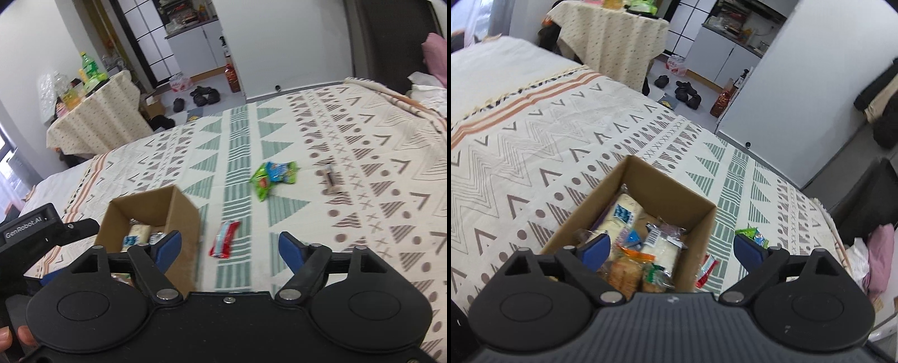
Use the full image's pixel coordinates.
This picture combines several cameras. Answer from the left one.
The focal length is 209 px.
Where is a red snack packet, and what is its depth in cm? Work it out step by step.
Position in the image: (224, 239)
Opposite edges: (218, 258), (230, 220)
Size in pixels = sqrt((230 - 218)**2 + (258 - 220)**2) = 40 px
True size ~ 6.3 cm
Depth = focal length * true size / size in pixels = 209 * 6.3 / 40 = 32.9 cm
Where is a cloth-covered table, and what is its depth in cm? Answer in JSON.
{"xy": [95, 123], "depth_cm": 79.1}
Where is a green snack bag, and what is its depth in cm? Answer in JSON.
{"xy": [273, 176], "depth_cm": 36.0}
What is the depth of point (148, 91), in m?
3.02
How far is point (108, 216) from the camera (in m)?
0.32
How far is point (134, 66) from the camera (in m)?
2.70
